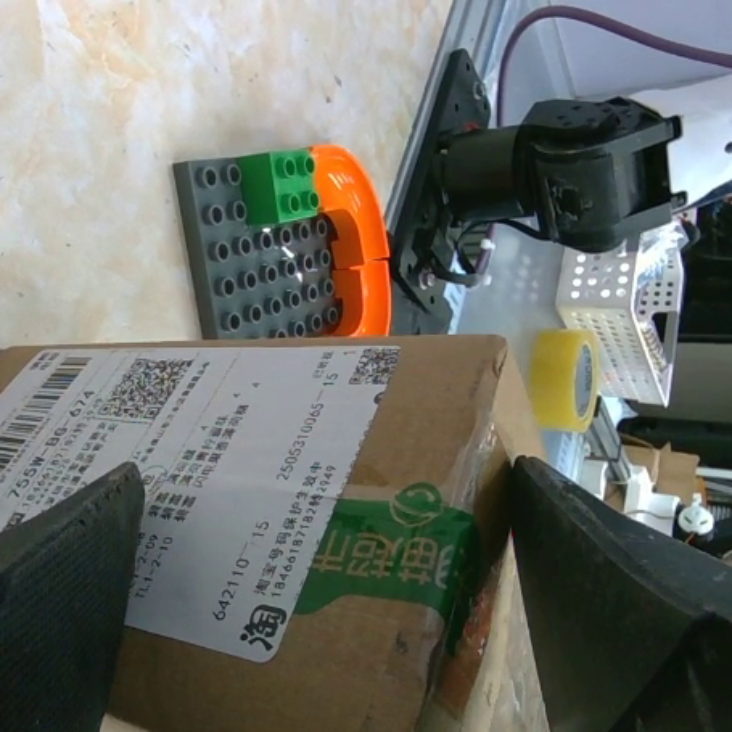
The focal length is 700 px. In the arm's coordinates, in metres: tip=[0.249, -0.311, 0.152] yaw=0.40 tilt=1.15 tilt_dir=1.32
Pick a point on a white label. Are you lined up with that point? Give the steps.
White label: pixel (237, 422)
Where the gripper would land if it went straight down: (327, 476)
Gap right in the image ≈ -0.002 m
Gap up in the image ≈ 0.011 m
Image right, in the arm's axes = (cos(yaw), sin(yaw)) = (cos(0.40), sin(0.40)) = (0.921, 0.389)
Image up, in the arm's axes = (-sin(yaw), cos(yaw)) = (-0.389, 0.921)
Move = gap right × image right + gap up × image up = -0.002 × (0.921, 0.389) + 0.011 × (-0.389, 0.921) = (-0.006, 0.009) m
New position = tip + move = (0.249, -0.311) + (-0.006, 0.009) = (0.243, -0.302) m
Distance to move = √((-0.006)² + 0.009²) = 0.011 m
Lined up (within 0.02 m)? 0.011 < 0.02, so yes
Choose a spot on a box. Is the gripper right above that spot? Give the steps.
Box: pixel (322, 451)
Where the gripper would land if it went straight down: (327, 476)
Gap right in the image ≈ -0.004 m
Gap up in the image ≈ 0.006 m
Image right, in the arm's axes = (cos(yaw), sin(yaw)) = (cos(0.40), sin(0.40)) = (0.921, 0.389)
Image up, in the arm's axes = (-sin(yaw), cos(yaw)) = (-0.389, 0.921)
Move = gap right × image right + gap up × image up = -0.004 × (0.921, 0.389) + 0.006 × (-0.389, 0.921) = (-0.006, 0.004) m
New position = tip + move = (0.249, -0.311) + (-0.006, 0.004) = (0.243, -0.307) m
Distance to move = √((-0.006)² + 0.004²) = 0.007 m
Lined up (within 0.02 m)? 0.007 < 0.02, so yes
